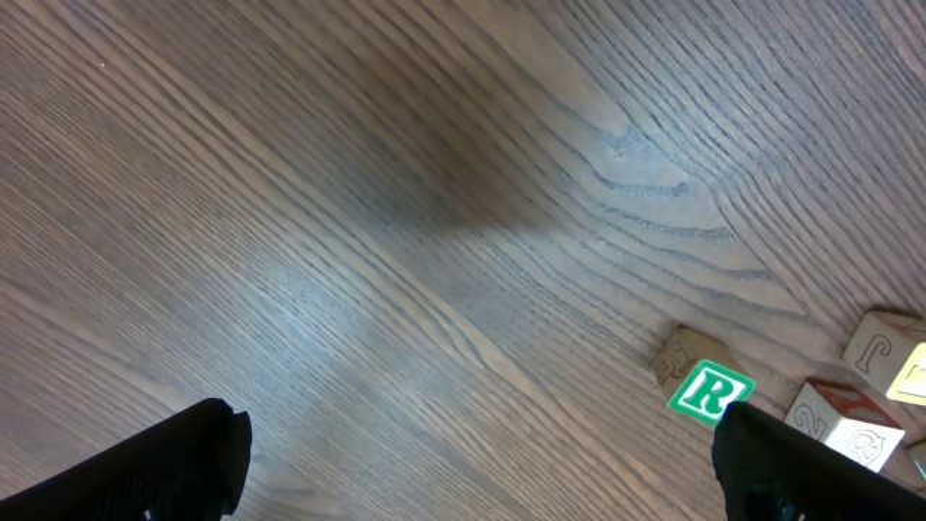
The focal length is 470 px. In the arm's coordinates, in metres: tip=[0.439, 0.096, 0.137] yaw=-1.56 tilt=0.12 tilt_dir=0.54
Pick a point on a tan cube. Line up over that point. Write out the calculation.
Tan cube: at (886, 349)
Spot straight below the gripper: (480, 231)
Error right in the image ~ 0.186 m
Error up in the image ~ -0.044 m
Image right, in the arm's axes = (cos(yaw), sin(yaw)) = (cos(-1.56), sin(-1.56)) = (0.011, -1.000)
Image up, in the arm's axes = (-sin(yaw), cos(yaw)) = (1.000, 0.011)
Move = error right * image right + error up * image up = 0.186 * (0.011, -1.000) + (-0.044) * (1.000, 0.011) = (-0.042, -0.186) m
Goal = tip + move = (0.439, 0.096) + (-0.042, -0.186) = (0.397, -0.090) m
Length of the move = sqrt((-0.042)**2 + (-0.186)**2) = 0.191 m
Lined up before the move (within 0.02 m)? 0.191 >= 0.02, so no
